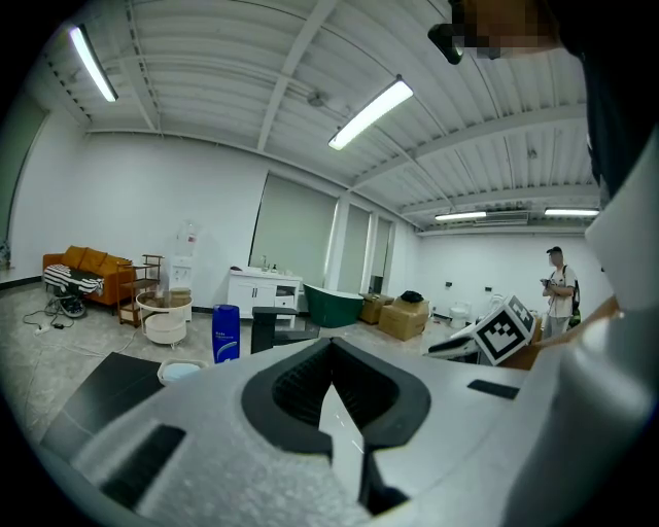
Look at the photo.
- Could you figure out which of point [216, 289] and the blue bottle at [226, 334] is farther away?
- I'd go with point [216, 289].
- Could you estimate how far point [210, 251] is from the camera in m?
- Looks like 2.10 metres.
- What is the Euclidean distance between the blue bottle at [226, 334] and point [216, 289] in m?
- Roughly 2.53 metres in a straight line.
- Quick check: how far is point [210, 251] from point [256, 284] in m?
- I get 1.00 metres.
